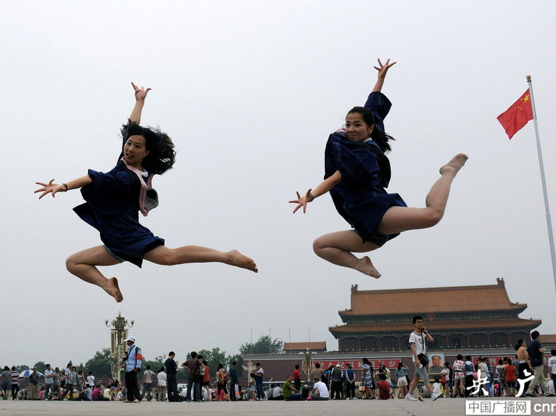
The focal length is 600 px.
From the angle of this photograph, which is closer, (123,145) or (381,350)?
(123,145)

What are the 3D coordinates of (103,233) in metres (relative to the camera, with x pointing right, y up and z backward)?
(-1.45, -0.21, -5.04)

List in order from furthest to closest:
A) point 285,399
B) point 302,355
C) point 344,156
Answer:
point 302,355 → point 285,399 → point 344,156

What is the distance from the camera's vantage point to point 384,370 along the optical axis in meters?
15.2

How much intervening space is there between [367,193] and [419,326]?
488 centimetres

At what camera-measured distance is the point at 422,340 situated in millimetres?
9048

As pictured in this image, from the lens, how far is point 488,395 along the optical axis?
16239 millimetres

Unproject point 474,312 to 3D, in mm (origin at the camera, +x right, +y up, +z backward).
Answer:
(15578, -8254, -47623)

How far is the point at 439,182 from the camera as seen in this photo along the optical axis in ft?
15.2

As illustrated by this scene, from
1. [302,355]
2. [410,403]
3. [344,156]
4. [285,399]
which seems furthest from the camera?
[302,355]

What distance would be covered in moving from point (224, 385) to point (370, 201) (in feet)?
44.5

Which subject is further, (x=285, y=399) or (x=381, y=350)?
(x=381, y=350)

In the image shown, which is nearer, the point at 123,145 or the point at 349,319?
the point at 123,145

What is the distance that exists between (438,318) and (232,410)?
148 ft

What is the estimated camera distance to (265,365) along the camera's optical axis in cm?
4711

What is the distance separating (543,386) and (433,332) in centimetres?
3663

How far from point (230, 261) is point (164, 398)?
15.1 meters

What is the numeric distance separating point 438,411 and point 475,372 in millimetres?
12064

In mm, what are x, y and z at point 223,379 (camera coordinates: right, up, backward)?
(-1527, -4829, -17001)

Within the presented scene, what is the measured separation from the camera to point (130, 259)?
196 inches

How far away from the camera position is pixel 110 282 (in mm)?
4999

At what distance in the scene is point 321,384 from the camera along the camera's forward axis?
1472 cm

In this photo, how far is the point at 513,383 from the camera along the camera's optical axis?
46.2 feet
